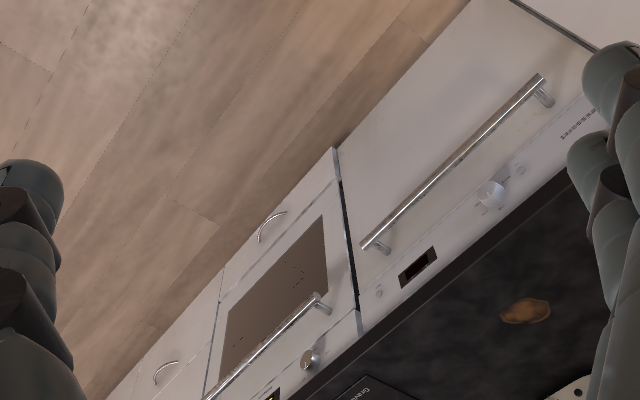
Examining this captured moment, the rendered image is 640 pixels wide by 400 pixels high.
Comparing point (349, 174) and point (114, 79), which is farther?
point (114, 79)

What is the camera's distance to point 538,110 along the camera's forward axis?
0.839 meters

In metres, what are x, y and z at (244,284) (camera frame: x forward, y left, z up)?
(1.516, 0.230, -0.257)

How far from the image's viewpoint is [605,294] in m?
0.095

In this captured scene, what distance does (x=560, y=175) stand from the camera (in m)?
0.674

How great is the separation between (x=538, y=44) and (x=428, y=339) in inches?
23.03

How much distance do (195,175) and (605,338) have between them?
1.645 meters

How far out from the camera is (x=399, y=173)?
1.113m

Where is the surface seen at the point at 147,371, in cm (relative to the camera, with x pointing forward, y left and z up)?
(185.6, 64.4, -64.0)

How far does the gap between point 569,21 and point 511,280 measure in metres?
0.478

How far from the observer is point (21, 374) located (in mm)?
67

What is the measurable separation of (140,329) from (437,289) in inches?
64.60

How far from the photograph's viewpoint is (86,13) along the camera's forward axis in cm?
135.8

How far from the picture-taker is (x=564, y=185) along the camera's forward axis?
65.9 centimetres

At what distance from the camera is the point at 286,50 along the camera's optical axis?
1438 mm

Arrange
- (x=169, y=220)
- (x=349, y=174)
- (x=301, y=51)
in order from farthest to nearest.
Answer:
(x=169, y=220) → (x=301, y=51) → (x=349, y=174)

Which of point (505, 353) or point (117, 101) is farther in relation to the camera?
point (117, 101)

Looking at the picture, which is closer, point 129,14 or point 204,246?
point 129,14

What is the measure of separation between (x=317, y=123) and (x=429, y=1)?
47.9 centimetres

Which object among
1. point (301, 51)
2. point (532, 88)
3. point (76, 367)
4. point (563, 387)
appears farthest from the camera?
point (76, 367)

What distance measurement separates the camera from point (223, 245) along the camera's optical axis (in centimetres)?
182.8

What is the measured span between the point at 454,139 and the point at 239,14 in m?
0.733

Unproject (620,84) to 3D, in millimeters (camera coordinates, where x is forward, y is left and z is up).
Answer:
(103, -62, 24)
